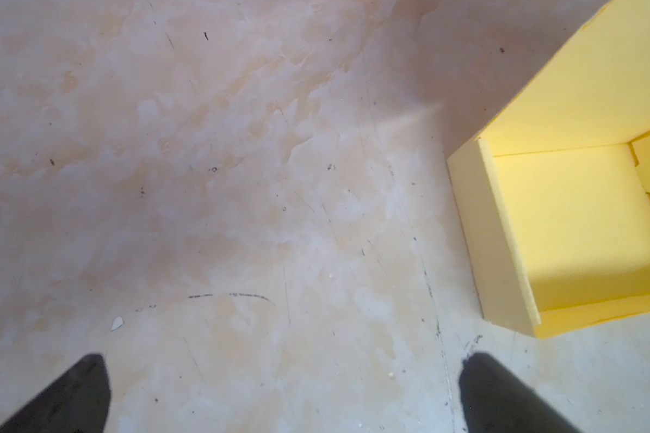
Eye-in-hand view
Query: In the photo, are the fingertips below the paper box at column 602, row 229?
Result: yes
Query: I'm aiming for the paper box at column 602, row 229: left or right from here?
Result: right
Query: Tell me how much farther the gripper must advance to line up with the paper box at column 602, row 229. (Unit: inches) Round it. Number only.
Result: 6
